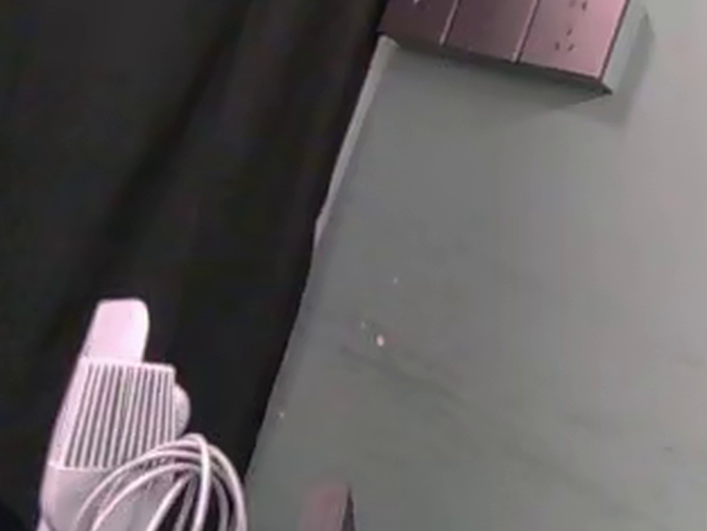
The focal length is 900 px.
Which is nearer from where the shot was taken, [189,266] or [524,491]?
[524,491]

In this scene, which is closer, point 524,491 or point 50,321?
point 524,491

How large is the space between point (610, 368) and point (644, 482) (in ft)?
0.308

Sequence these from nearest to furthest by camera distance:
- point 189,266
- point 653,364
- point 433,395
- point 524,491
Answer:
point 653,364, point 524,491, point 433,395, point 189,266

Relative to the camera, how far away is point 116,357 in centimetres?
28.7

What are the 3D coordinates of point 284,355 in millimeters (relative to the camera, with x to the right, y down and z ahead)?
(-69, 91, 954)

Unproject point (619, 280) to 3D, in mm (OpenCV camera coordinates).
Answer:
(227, 13, 745)

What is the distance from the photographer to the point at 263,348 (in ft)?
3.076

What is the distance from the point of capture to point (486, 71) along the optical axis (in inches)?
33.59

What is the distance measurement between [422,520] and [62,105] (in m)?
0.493

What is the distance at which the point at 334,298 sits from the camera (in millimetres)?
939

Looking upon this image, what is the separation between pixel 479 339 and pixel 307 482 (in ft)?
0.781

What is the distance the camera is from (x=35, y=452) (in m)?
0.912

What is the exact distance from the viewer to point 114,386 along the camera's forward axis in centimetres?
27.7

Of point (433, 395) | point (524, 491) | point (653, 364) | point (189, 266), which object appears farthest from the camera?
point (189, 266)

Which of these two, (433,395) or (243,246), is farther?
(243,246)

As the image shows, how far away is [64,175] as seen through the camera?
84.2cm

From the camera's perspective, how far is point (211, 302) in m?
0.927

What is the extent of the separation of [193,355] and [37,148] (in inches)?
9.95

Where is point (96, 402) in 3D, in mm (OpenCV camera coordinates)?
(-73, 39, 275)

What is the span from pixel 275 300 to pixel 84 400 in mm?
662

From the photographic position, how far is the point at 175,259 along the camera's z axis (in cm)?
90.9
